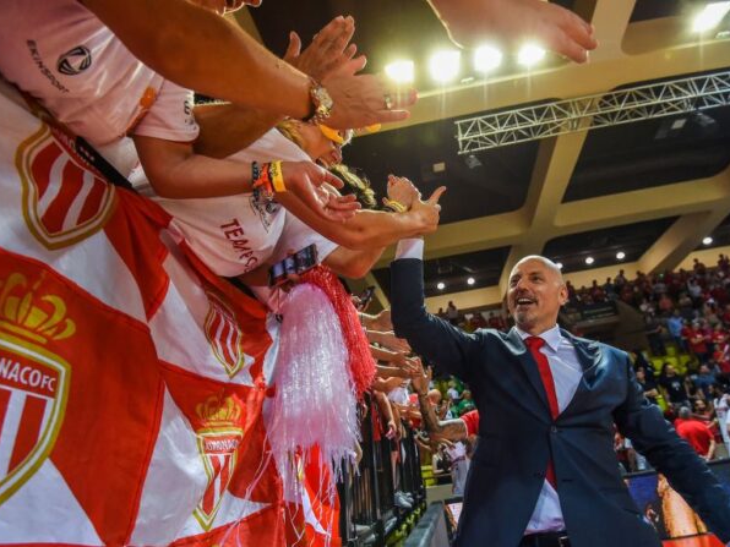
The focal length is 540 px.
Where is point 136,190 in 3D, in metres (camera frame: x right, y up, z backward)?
(-0.55, 0.20, -1.35)

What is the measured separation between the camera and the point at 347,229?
1267 mm

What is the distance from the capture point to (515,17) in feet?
3.81

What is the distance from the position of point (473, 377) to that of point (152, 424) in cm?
152

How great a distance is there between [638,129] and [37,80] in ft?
40.1

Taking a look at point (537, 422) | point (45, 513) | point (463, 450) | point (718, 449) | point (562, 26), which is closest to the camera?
point (45, 513)

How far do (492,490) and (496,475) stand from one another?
0.18 feet

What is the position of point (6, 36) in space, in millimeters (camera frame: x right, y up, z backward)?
(-573, 381, -904)

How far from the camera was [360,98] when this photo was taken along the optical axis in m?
1.24

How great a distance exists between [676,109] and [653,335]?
752 centimetres

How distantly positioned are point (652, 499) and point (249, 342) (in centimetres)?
589

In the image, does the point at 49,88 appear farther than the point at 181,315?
No

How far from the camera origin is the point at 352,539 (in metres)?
2.08

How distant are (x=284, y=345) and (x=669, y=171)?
550 inches

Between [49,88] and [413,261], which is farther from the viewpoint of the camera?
[413,261]

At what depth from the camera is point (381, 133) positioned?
31.9 feet

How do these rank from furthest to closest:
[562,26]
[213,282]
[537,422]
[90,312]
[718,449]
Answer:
[718,449] → [537,422] → [213,282] → [562,26] → [90,312]

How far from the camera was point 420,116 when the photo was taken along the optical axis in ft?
28.8

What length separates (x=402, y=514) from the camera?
3.92m

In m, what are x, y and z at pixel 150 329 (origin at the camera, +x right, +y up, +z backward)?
(-0.43, -0.11, -1.11)

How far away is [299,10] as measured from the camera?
22.1 feet

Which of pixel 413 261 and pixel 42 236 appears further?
pixel 413 261

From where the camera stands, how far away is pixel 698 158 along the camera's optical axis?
12.4 metres
